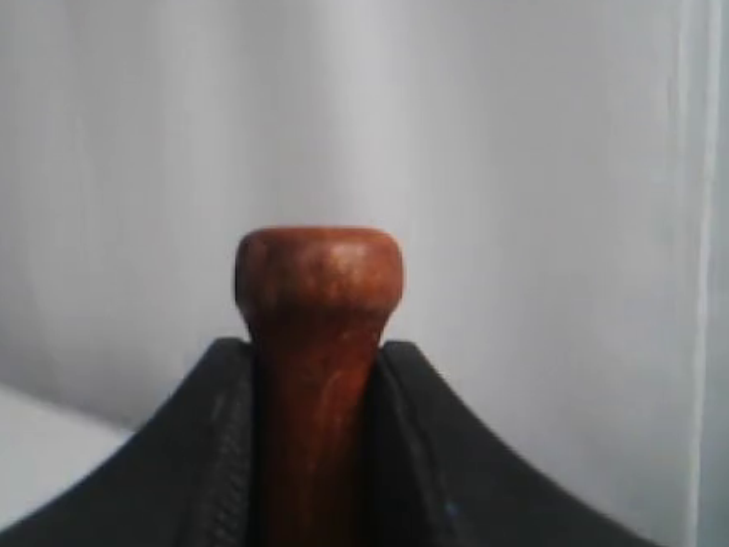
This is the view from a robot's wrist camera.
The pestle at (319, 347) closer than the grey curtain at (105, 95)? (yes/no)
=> yes
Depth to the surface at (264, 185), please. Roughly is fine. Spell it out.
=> twenty-five inches
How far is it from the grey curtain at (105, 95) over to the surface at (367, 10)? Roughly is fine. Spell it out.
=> eleven inches
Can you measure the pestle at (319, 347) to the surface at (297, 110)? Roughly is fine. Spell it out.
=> twenty inches
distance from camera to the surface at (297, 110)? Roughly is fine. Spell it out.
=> twenty-three inches
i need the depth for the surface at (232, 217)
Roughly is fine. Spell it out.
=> twenty-six inches
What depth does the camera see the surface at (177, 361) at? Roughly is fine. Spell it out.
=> twenty-nine inches
